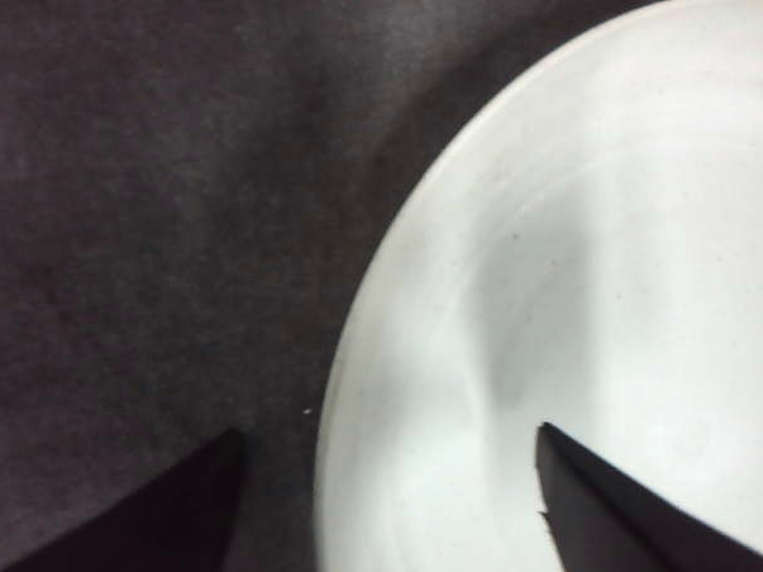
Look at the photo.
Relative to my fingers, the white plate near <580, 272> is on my right.
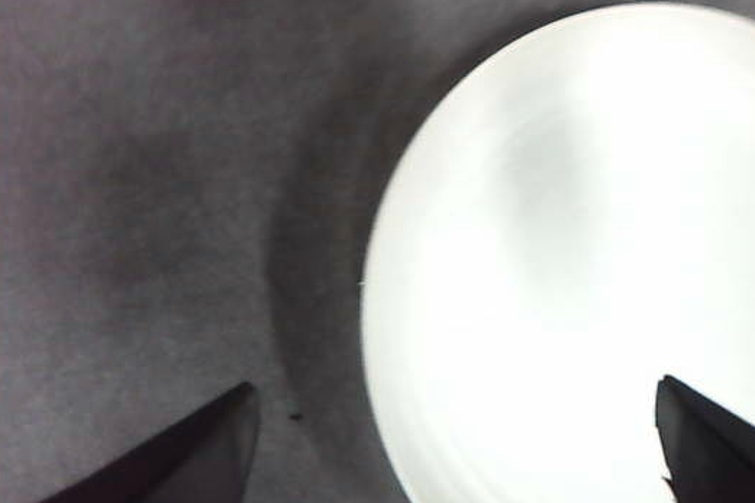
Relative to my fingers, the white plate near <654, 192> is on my right.
